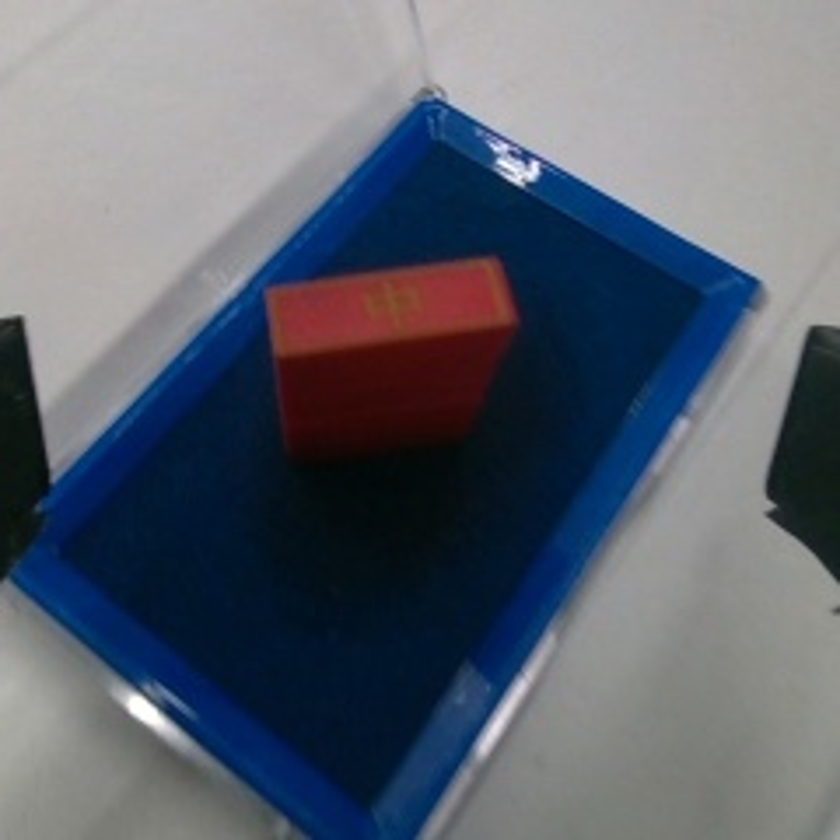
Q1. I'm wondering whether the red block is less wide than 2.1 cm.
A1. no

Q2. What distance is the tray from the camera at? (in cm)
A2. 13.3

